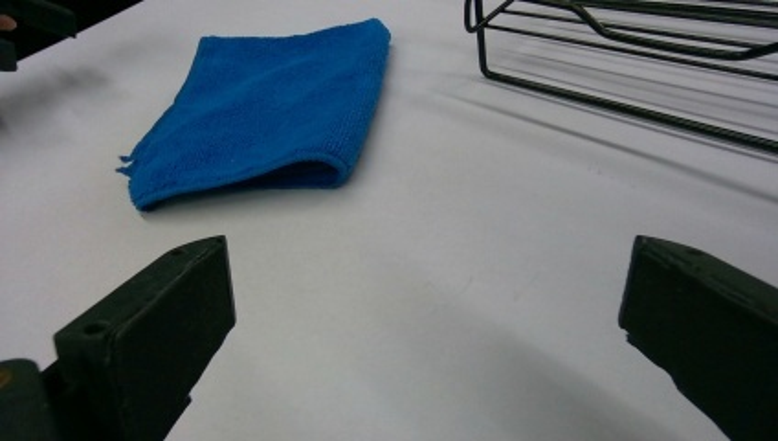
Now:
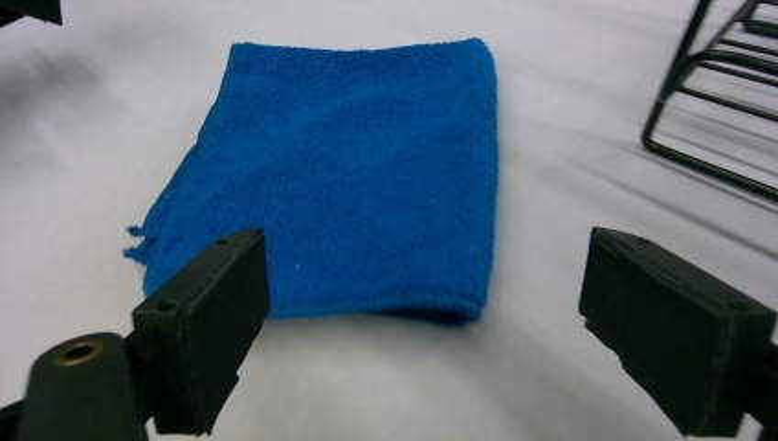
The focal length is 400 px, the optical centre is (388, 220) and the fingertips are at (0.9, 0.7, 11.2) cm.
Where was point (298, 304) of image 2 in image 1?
[228, 176]
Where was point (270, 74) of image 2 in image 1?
[229, 56]
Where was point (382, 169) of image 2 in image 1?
[298, 103]
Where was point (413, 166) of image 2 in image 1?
[319, 98]
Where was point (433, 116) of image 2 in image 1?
[337, 67]
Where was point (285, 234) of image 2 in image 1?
[227, 144]
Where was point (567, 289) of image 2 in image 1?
[415, 161]
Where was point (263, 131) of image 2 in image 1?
[220, 91]
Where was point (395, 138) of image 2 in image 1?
[310, 84]
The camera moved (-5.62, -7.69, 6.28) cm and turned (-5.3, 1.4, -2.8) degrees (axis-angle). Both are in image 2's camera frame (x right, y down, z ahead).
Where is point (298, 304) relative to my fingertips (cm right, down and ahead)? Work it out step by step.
Match in image 1: (228, 176)
Lens distortion: small
Corrected for the turn = (228, 176) rotated by (5.3, -1.4, 2.8) degrees = (217, 129)
Parallax in y = 129 - 304 = -175 px
Pixels from centre = 129 - 220 = -91 px
Depth = (focal length × move down - pixels from centre × move ahead) / parallax = (400 × (-7.69) - (-91) × 6.28) / (-175) = (-3076 - (-571.48)) / (-175) = -2504.52 / (-175) = 14.3 cm
Right of the camera = (x - centre x) × depth / focal length = (298 - 388) × 14.3 / 400 = -3.2 cm
Down from the camera = (y - centre y) × depth / focal length = (304 - 220) × 14.3 / 400 = 3.0 cm
From the fingertips = (right, down, depth) - fingertips = (-3.2, 3.0, 14.3) - (0.9, 0.7, 11.2) = (-4.1, 2.3, 3.1) cm
Would the fingertips close on that exact spot? no
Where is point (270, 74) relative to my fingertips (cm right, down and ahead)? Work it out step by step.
Match in image 1: (229, 56)
Lens distortion: small
Corrected for the turn = (229, 56) rotated by (5.3, -1.4, 2.8) degrees = (220, 1)
Parallax in y = 1 - 74 = -73 px
Pixels from centre = 1 - 220 = -219 px
Depth = (focal length × move down - pixels from centre × move ahead) / parallax = (400 × (-7.69) - (-219) × 6.28) / (-73) = (-3076 - (-1375.32)) / (-73) = -1700.68 / (-73) = 23.3 cm
Right of the camera = (x - centre x) × depth / focal length = (270 - 388) × 23.3 / 400 = -6.9 cm
Down from the camera = (y - centre y) × depth / focal length = (74 - 220) × 23.3 / 400 = -8.5 cm
From the fingertips = (right, down, depth) - fingertips = (-6.9, -8.5, 23.3) - (0.9, 0.7, 11.2) = (-7.8, -9.2, 12.1) cm
Would the fingertips close on that exact spot? no
